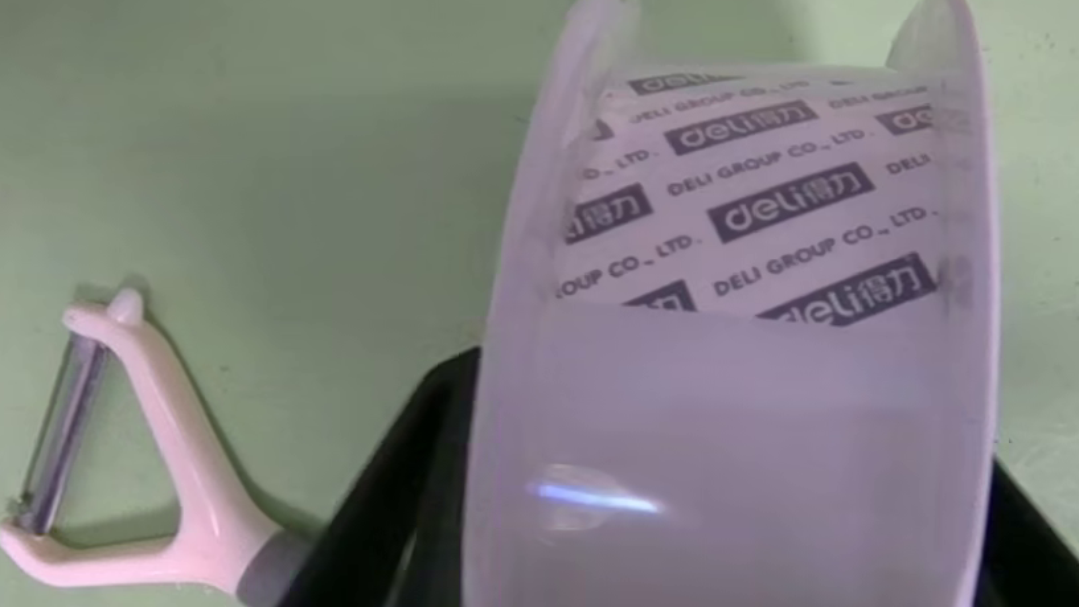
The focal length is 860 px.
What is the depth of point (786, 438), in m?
0.073
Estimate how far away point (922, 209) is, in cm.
7.9
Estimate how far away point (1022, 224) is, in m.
0.144
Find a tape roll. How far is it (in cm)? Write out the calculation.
Pixel: (735, 406)
Edge pixels: (476, 401), (990, 442)
Size in the image = √((990 − 476)² + (442 − 401)²) = 516 px
Actual size ≈ 4.4 cm
Distance from the camera = focal length × actual size ÷ size in the image = 860 × 4.4 ÷ 516 = 7.3 cm
